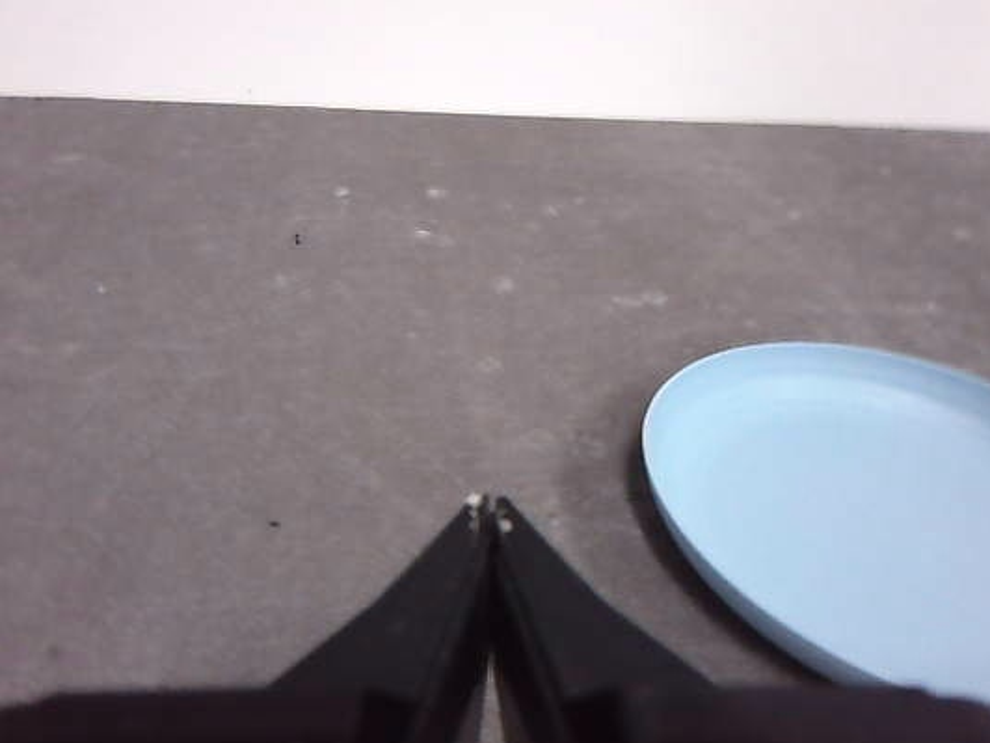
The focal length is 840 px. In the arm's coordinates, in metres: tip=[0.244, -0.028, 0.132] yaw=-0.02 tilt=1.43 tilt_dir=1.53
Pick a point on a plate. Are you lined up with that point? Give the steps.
Plate: pixel (866, 511)
Where the gripper would land if lowered vertically: below the image
Error right in the image ~ 0.159 m
Error up in the image ~ 0.167 m
Image right, in the arm's axes = (cos(yaw), sin(yaw)) = (cos(-0.02), sin(-0.02)) = (1.000, -0.020)
Image up, in the arm's axes = (-sin(yaw), cos(yaw)) = (0.020, 1.000)
Move = error right * image right + error up * image up = 0.159 * (1.000, -0.020) + 0.167 * (0.020, 1.000) = (0.162, 0.164) m
Goal = tip + move = (0.244, -0.028) + (0.162, 0.164) = (0.406, 0.136) m
Length of the move = sqrt(0.162**2 + 0.164**2) = 0.231 m
Lined up (within 0.02 m)? 0.231 >= 0.02, so no
